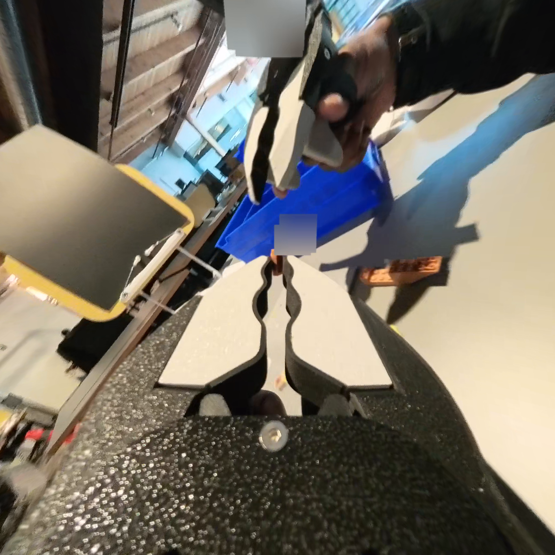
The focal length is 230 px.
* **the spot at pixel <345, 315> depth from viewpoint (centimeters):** 8.5
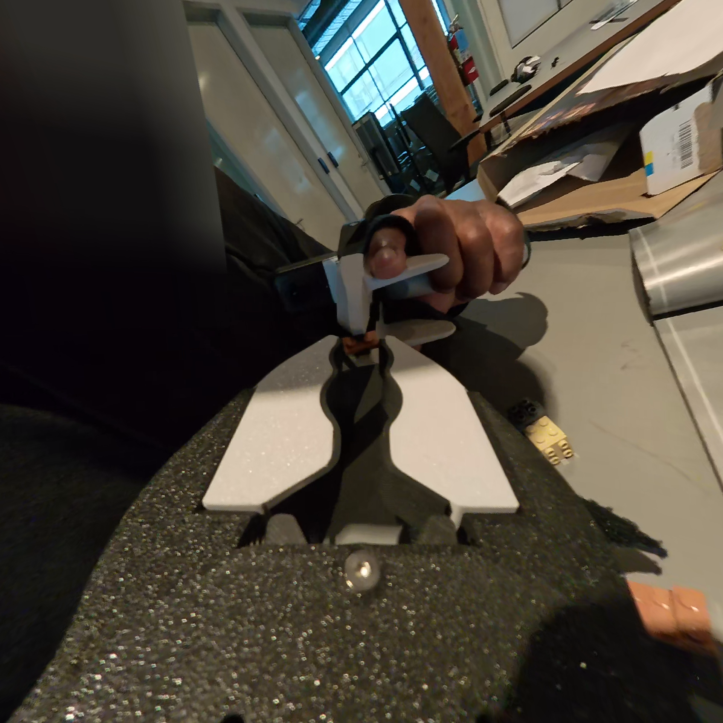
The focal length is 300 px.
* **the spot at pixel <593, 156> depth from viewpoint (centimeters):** 34.9
